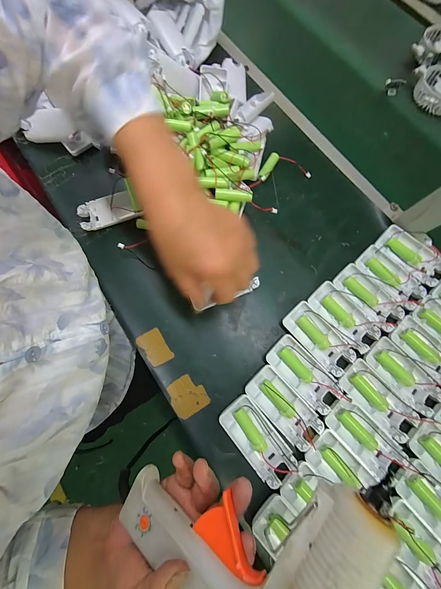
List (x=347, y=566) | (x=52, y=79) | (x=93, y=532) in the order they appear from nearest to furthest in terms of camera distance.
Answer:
1. (x=347, y=566)
2. (x=52, y=79)
3. (x=93, y=532)

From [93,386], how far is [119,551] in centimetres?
13.7

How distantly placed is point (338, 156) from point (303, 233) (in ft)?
0.52

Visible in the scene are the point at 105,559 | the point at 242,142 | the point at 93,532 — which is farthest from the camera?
the point at 242,142

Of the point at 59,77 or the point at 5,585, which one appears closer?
the point at 59,77

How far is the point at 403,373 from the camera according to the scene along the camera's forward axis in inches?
13.00

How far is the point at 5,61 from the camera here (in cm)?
15.4

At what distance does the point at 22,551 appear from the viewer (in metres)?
0.25

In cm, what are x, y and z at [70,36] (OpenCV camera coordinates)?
(-11.6, -20.1, 16.9)

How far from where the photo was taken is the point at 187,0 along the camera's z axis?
1.225ft

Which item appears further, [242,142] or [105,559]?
[242,142]

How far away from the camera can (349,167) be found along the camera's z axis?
403 millimetres

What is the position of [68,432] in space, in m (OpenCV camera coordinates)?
(-0.137, 0.121, 0.230)

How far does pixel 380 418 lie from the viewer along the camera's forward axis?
1.075 feet

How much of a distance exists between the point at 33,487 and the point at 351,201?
0.51 meters

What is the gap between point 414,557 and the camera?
0.30 metres

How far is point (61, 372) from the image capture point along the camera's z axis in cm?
22.3

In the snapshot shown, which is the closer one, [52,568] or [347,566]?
[347,566]

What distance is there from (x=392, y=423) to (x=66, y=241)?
42.6 centimetres

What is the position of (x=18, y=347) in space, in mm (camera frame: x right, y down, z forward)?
(-158, 40, 191)

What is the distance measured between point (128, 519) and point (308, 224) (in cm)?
39.9

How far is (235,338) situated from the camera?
33.6 centimetres

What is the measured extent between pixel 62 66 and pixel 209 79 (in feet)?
0.92
